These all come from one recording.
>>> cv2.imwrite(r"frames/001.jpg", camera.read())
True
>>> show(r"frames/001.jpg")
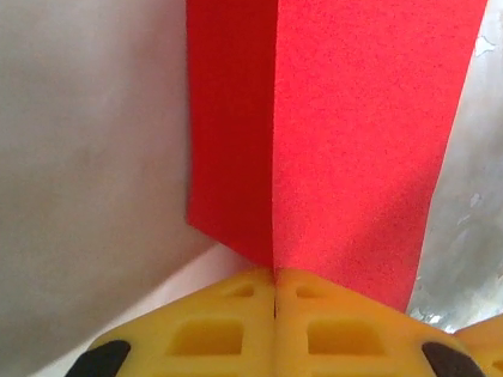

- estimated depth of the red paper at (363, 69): 11.2 cm.
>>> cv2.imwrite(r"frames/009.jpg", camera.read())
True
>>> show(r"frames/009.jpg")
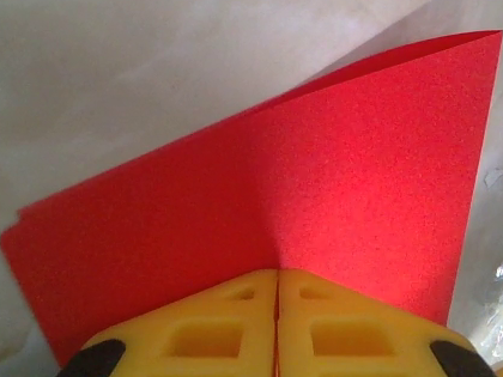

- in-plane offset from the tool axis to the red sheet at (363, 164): Right 1.8 cm; up 2.1 cm.
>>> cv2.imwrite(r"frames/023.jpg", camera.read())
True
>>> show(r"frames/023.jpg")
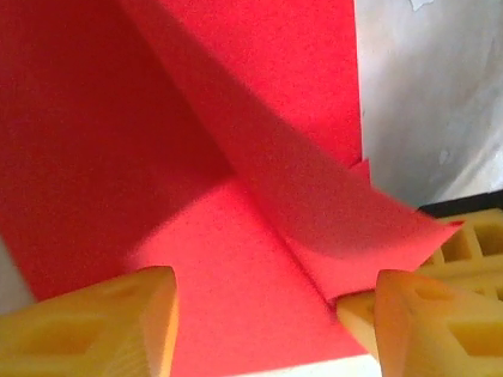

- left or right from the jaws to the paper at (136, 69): Left.
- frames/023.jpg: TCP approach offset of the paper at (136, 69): 1.6 cm.
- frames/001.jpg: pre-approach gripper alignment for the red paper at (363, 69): Right 2.1 cm; up 3.4 cm.
